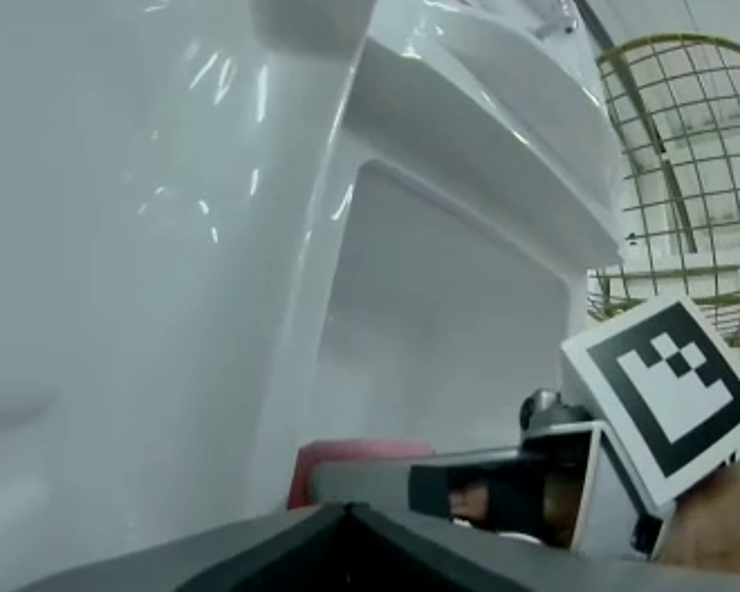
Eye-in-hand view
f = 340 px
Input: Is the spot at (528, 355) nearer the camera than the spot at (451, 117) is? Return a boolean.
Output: false
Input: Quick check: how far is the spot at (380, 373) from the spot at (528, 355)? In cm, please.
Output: 15.3 centimetres
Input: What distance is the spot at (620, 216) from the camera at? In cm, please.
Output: 27.5 centimetres
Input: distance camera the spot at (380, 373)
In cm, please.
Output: 36.1 centimetres
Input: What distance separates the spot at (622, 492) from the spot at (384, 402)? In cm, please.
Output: 29.2 centimetres
